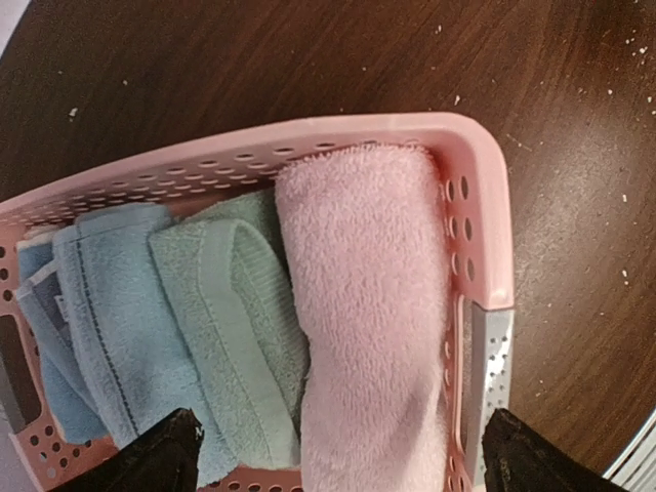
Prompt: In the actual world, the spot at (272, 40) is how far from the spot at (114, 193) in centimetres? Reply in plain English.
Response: Just about 12.9 cm.

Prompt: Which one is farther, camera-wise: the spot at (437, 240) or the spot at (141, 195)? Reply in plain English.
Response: The spot at (141, 195).

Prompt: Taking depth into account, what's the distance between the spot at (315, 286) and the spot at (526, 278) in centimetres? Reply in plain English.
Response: Around 13.6 cm, point to point.

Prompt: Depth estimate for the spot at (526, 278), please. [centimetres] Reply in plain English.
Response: Maybe 18.6 cm.

